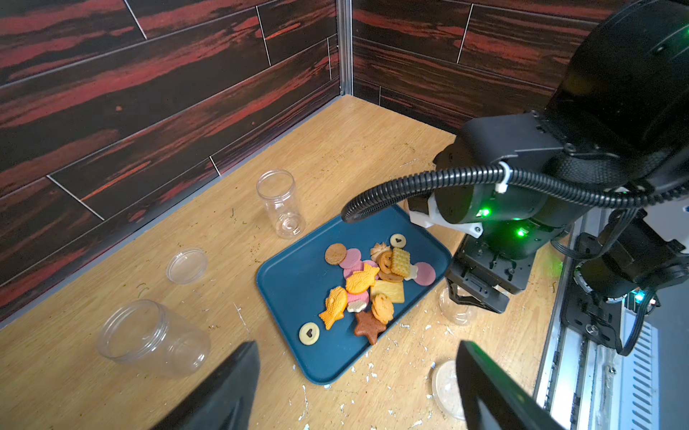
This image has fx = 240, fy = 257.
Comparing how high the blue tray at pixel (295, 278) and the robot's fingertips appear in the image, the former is higher.
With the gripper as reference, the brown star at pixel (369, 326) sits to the right.
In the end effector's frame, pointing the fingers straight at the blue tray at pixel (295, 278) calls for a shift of 0.101 metres left and 0.195 metres down.
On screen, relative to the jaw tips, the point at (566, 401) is lower.
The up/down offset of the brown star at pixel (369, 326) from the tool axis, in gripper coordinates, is 0.211 metres down.
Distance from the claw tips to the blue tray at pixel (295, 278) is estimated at 0.351 metres.
